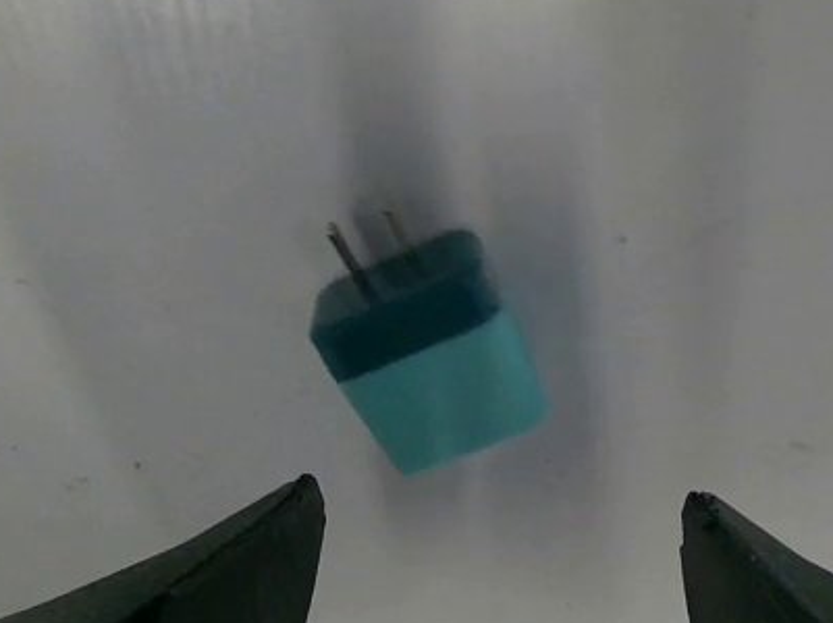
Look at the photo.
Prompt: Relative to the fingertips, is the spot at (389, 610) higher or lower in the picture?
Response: lower

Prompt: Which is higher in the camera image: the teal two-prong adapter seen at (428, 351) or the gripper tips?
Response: the teal two-prong adapter seen at (428, 351)

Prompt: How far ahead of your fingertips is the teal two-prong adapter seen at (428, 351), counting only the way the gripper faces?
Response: ~3.9 cm

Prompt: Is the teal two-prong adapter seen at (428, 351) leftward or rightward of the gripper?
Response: left

